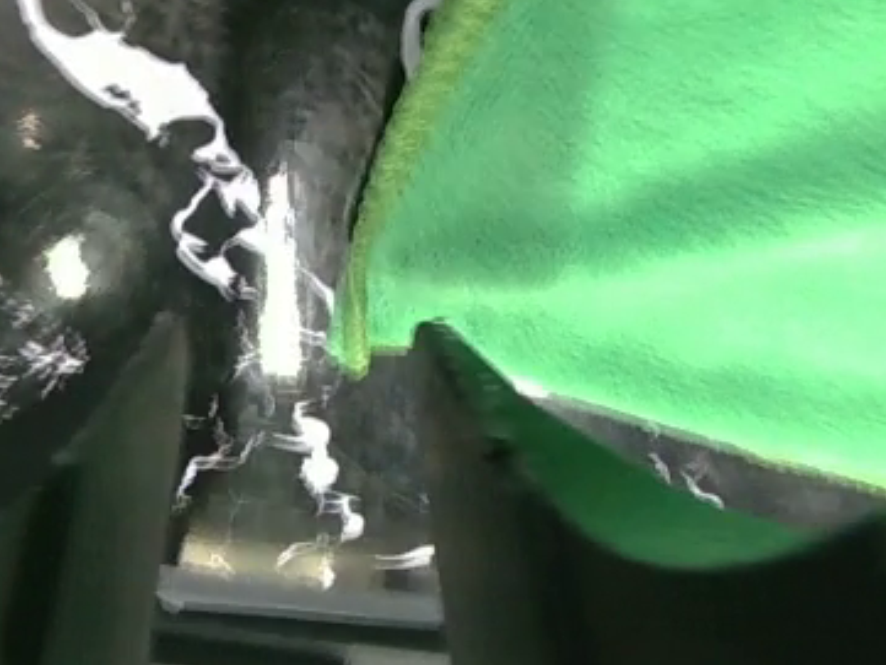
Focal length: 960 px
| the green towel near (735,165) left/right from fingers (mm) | right 63 |
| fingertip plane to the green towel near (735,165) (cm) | 1.2 |
